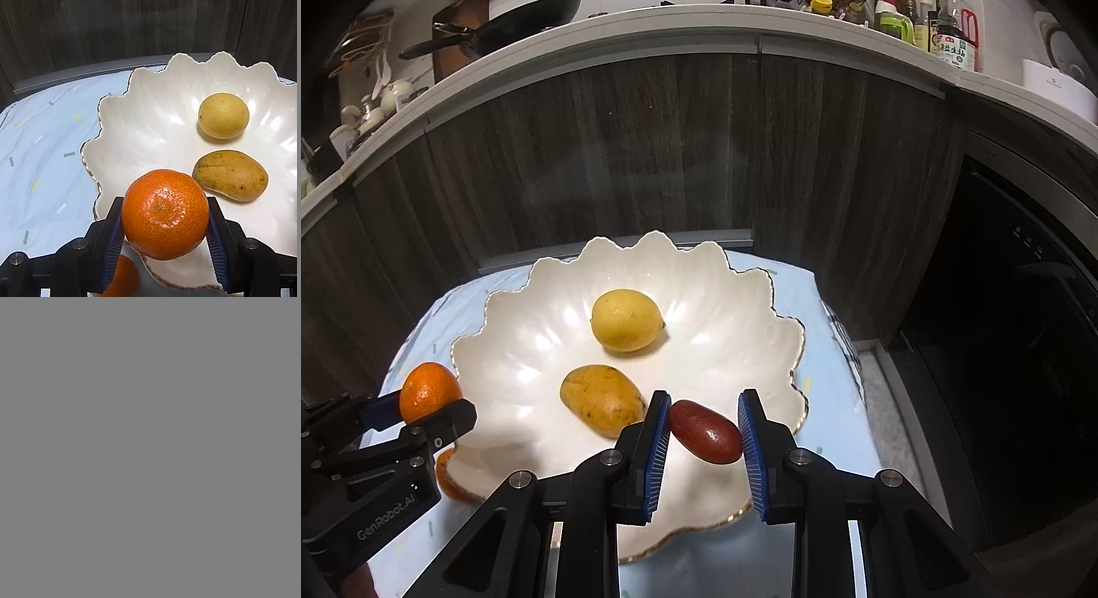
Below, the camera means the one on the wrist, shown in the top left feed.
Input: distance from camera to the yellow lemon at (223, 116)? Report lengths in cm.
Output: From the viewpoint of this photo, the yellow lemon at (223, 116) is 22.9 centimeters away.
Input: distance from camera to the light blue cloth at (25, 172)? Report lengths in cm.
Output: From the viewpoint of this photo, the light blue cloth at (25, 172) is 23.9 centimeters away.
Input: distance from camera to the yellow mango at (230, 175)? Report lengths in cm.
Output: From the viewpoint of this photo, the yellow mango at (230, 175) is 20.0 centimeters away.
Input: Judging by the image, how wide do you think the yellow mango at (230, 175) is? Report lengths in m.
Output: The yellow mango at (230, 175) has a width of 0.047 meters.
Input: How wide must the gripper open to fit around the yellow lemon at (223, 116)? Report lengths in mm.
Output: To fit around the yellow lemon at (223, 116), the fingers should spread 59 millimeters.
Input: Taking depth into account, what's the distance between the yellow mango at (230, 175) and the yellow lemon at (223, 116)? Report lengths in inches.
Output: The direct distance between the yellow mango at (230, 175) and the yellow lemon at (223, 116) works out to 2.6 inches.
